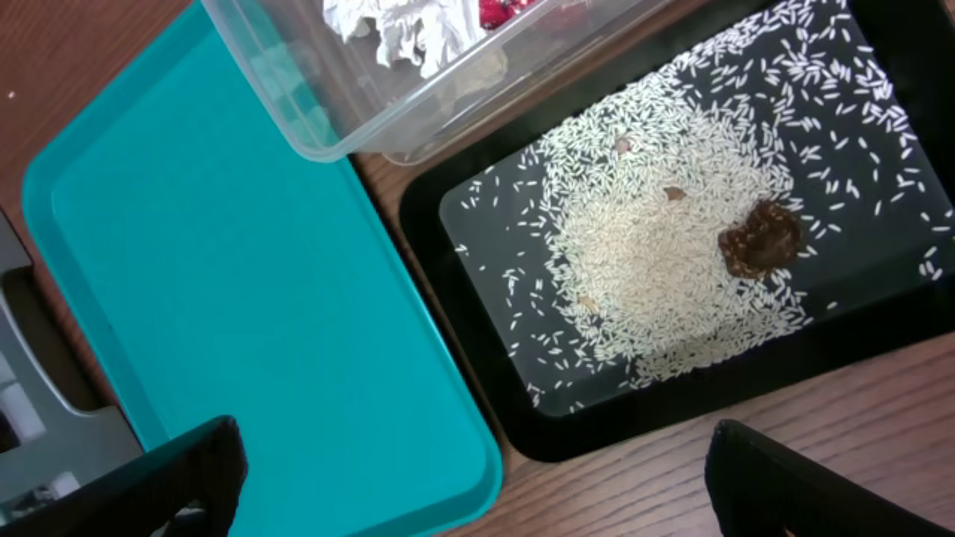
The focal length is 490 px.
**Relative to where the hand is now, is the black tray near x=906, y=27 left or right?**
The answer is right.

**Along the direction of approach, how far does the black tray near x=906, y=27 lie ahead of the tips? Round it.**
Roughly 19 cm ahead of the tips.

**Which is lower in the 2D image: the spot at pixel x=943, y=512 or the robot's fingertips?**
In the 2D image, the spot at pixel x=943, y=512 appears lower than the robot's fingertips.

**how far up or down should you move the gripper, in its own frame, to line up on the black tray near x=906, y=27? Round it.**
About 8 cm up.

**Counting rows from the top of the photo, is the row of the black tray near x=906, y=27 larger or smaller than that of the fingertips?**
The row number is smaller for the black tray near x=906, y=27.

